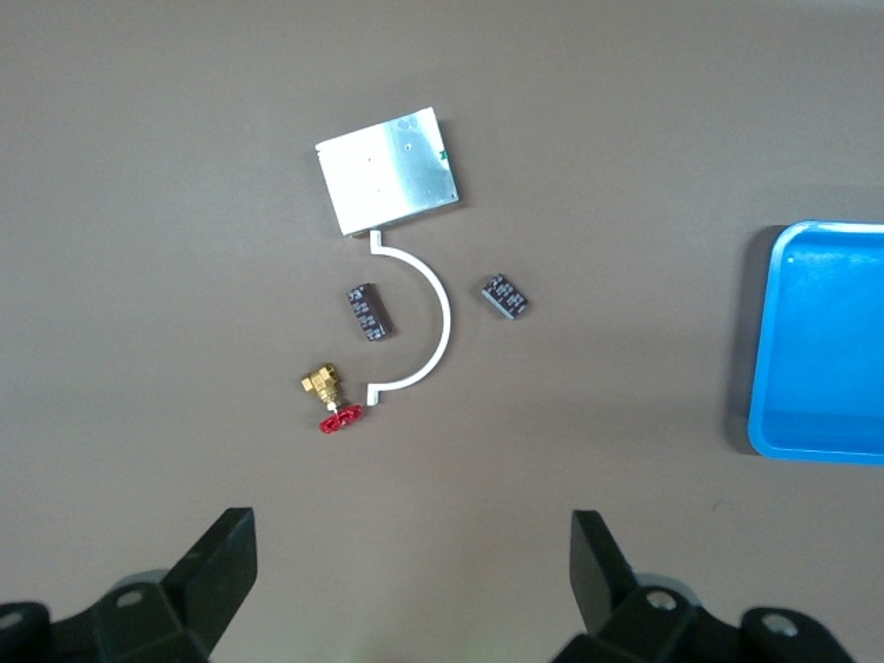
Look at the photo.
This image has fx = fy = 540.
Judging by the image, how wide do you think the shiny square metal plate at <388, 169> is? In inches, please. around 5.2 inches
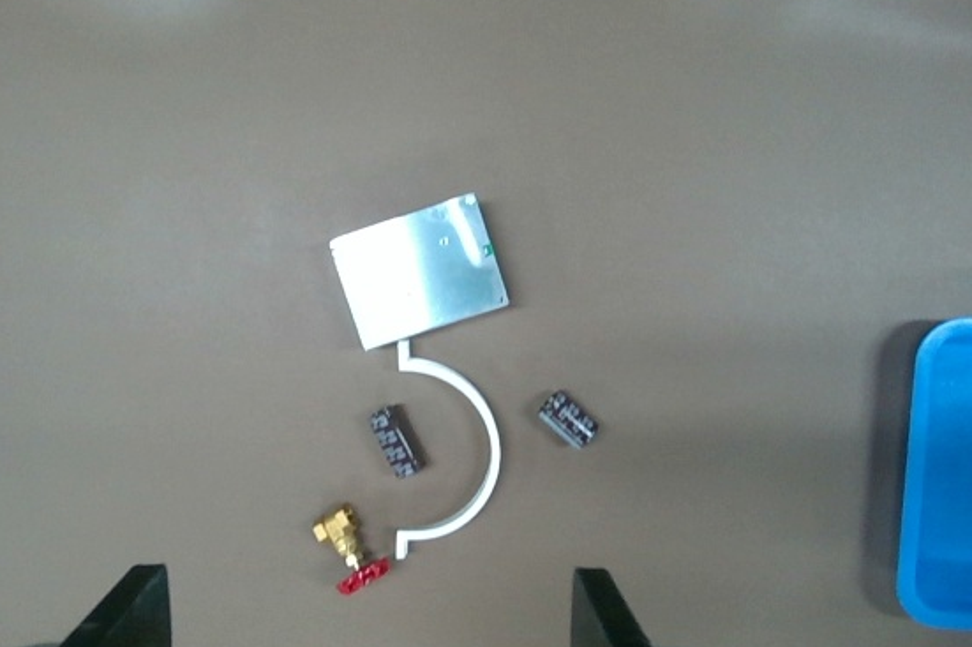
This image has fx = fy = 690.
Judging by the image, how wide do you think the metal plate at <417, 274> is? In inches, please. around 5.2 inches
